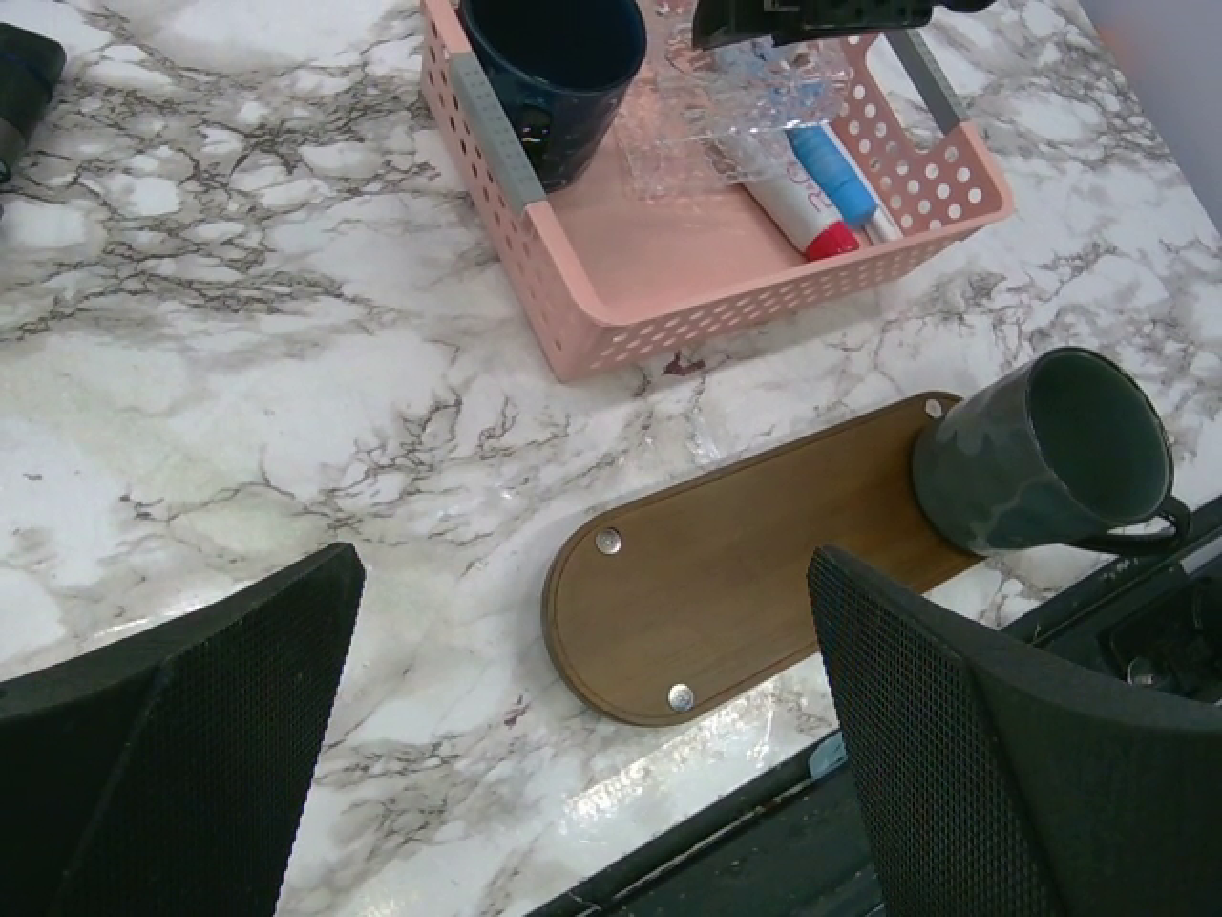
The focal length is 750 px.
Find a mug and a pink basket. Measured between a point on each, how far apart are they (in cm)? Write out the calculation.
Mug: pixel (1051, 488), depth ≈ 33.5 cm
Pink basket: pixel (621, 277), depth ≈ 42.1 cm
Gap across the image ≈ 22.5 cm
Depth gap = 42.1 - 33.5 = 8.6 cm
Straight-line distance = √(gap across the image² + depth gap²) = √(22.5² + 8.6²) = 24.1 cm
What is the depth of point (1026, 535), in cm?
36.9
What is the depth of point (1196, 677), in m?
0.469
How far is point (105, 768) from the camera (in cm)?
7.7
